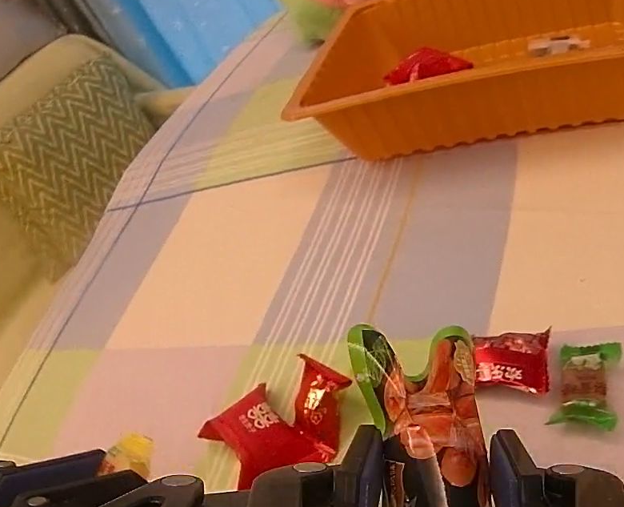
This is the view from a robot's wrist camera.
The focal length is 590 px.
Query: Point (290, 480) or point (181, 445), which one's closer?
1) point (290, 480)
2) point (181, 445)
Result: 1)
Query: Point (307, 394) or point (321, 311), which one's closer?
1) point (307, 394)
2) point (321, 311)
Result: 1)
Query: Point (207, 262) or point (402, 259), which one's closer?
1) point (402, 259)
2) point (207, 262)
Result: 1)
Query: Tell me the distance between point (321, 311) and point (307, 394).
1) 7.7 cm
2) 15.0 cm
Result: 1)
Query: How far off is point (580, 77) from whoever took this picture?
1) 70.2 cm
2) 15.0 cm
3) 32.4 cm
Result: 3)
